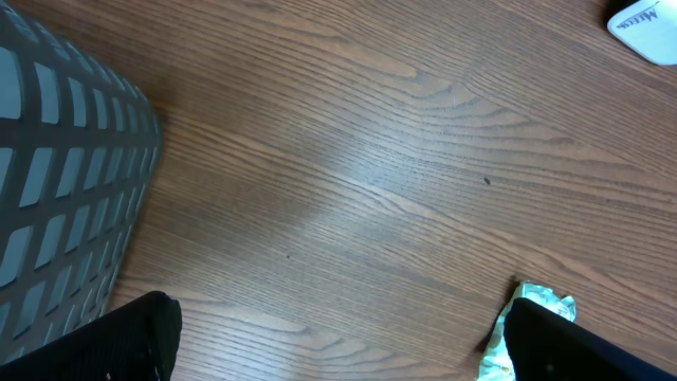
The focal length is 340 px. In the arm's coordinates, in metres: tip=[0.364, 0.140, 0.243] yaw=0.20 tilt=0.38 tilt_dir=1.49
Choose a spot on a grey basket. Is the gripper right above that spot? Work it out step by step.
Grey basket: at (80, 135)
Where the gripper would land: (311, 201)
Offset right in the image ≈ -0.116 m
Offset up in the image ≈ 0.052 m
Image right, in the arm's axes = (cos(yaw), sin(yaw)) = (cos(0.20), sin(0.20)) = (0.980, 0.199)
Image up, in the arm's axes = (-sin(yaw), cos(yaw)) = (-0.199, 0.980)
Move = offset right * image right + offset up * image up = -0.116 * (0.980, 0.199) + 0.052 * (-0.199, 0.980) = (-0.124, 0.028) m
Target = tip + move = (0.364, 0.140) + (-0.124, 0.028) = (0.240, 0.168) m
Length of the move = sqrt((-0.124)^2 + 0.028^2) = 0.127 m
Lined up (within 0.02 m)? 0.127 >= 0.02, so no
